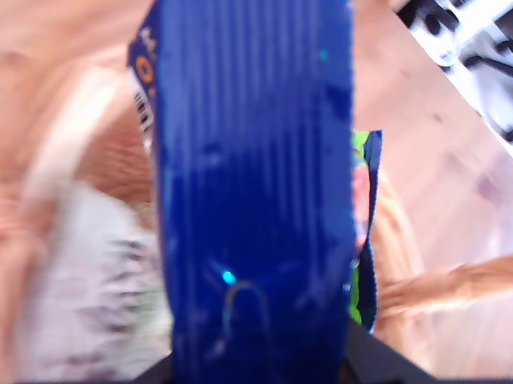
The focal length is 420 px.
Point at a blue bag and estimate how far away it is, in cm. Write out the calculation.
Position in the image: (255, 193)
Endpoints: (158, 204), (352, 200)
Apparent size = sqrt((352 - 158)**2 + (204 - 200)**2) = 194 px
Real size ~ 3.0 cm
Distance = focal length * real size / apparent size = 420 * 3.0 / 194 = 6.5 cm
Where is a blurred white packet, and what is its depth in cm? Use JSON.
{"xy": [90, 294], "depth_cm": 16.7}
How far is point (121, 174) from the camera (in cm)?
24.4
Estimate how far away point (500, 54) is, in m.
2.335
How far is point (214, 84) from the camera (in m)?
0.065
